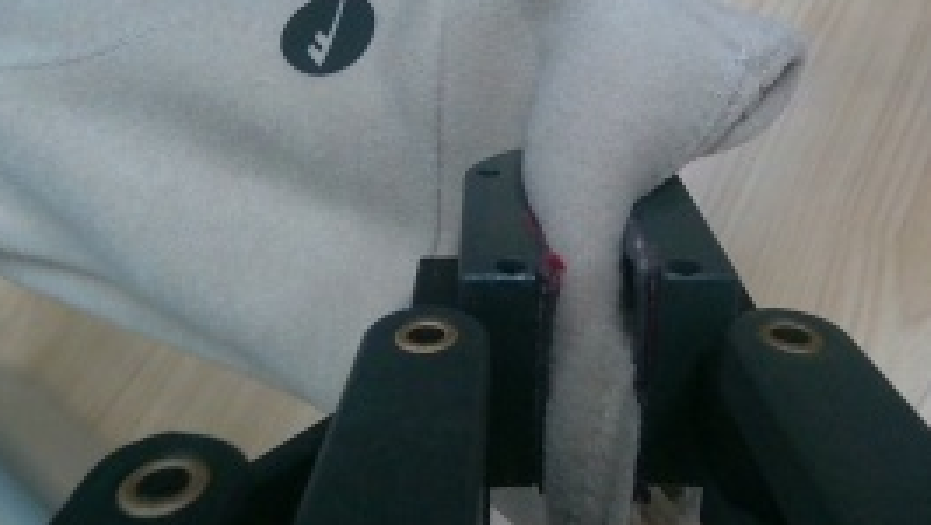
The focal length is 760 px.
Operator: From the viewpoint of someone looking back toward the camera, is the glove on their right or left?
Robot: right
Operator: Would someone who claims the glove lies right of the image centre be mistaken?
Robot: yes
